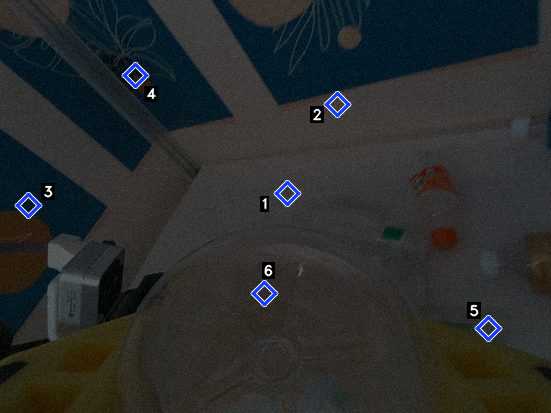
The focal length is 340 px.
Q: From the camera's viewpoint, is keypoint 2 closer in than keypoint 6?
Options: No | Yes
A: No
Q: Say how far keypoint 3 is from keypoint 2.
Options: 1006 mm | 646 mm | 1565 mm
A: 646 mm
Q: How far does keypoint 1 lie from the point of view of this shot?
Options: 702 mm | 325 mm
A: 702 mm
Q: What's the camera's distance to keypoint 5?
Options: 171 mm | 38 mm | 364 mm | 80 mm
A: 364 mm
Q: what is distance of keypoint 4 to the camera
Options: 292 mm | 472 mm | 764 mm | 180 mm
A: 764 mm
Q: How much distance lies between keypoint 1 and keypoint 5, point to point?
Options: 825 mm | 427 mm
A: 427 mm
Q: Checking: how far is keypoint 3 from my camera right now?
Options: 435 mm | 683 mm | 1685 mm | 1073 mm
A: 683 mm
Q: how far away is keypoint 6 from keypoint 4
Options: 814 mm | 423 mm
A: 814 mm
